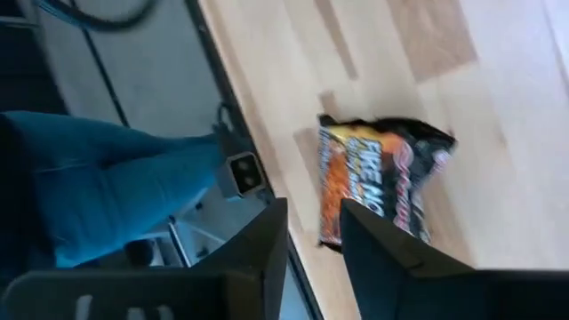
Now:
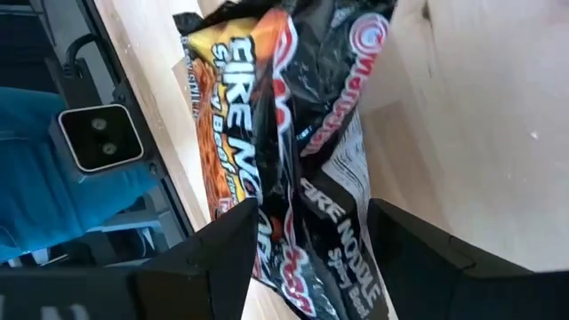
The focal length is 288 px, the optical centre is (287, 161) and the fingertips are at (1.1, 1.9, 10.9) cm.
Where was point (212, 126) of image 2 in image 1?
[348, 177]
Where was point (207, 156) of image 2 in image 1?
[338, 190]
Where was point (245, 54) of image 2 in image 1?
[376, 149]
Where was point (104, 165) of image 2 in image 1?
[246, 191]
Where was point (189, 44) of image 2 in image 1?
[327, 131]
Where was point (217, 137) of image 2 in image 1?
[352, 182]
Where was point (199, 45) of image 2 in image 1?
[335, 133]
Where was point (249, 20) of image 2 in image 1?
[372, 130]
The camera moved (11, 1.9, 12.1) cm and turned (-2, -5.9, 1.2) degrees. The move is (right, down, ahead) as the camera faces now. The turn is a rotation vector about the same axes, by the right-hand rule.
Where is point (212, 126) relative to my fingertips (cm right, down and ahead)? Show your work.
In image 1: (348, 177)
Lens distortion: small
Corrected for the turn = (348, 177) rotated by (2, 5.9, -1.2) degrees = (380, 166)
Parallax in x = 380 − 212 = 168 px
Pixels from centre = 380 − 287 = 93 px
Depth = (focal length × move right − pixels from centre × move ahead) / parallax = (288 × 11 − 93 × 12.1) / 168 = (3168 − 1125.3) / 168 = 2042.7 / 168 = 12.2 cm
Right of the camera = (x − centre x) × depth / focal length = (212 − 287) × 12.2 / 288 = -3.2 cm
Down from the camera = (y − centre y) × depth / focal length = (126 − 161) × 12.2 / 288 = -1.5 cm
Offset = (right, down, depth) − fingertips = (-3.2, -1.5, 12.2) − (1.1, 1.9, 10.9) = (-4.3, -3.4, 1.3) cm
Would the fingertips close on that exact spot? no
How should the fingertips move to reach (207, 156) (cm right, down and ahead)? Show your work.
In image 1: (338, 190)
Lens distortion: small
Corrected for the turn = (338, 190) rotated by (2, 5.9, -1.2) degrees = (370, 179)
Parallax in x = 370 − 207 = 163 px
Pixels from centre = 370 − 287 = 83 px
Depth = (focal length × move right − pixels from centre × move ahead) / parallax = (288 × 11 − 83 × 12.1) / 163 = (3168 − 1004.3) / 163 = 2163.7 / 163 = 13.3 cm
Right of the camera = (x − centre x) × depth / focal length = (207 − 287) × 13.3 / 288 = -3.7 cm
Down from the camera = (y − centre y) × depth / focal length = (156 − 161) × 13.3 / 288 = -0.2 cm
Offset = (right, down, depth) − fingertips = (-3.7, -0.2, 13.3) − (1.1, 1.9, 10.9) = (-4.8, -2.1, 2.4) cm
Would the fingertips close on that exact spot? no
